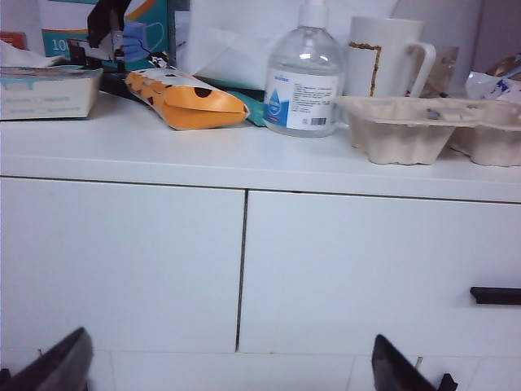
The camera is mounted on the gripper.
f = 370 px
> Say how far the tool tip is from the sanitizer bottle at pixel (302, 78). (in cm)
approx 31.4 centimeters
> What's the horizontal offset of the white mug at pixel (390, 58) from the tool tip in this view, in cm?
Looks like 14.2 centimeters to the right.
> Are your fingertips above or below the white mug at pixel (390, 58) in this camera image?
The fingertips appear below the white mug at pixel (390, 58) in the camera image.
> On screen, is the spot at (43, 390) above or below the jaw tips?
In the picture, the spot at (43, 390) is below the jaw tips.
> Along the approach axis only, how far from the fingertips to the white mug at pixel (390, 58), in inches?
Approximately 14.9 inches.
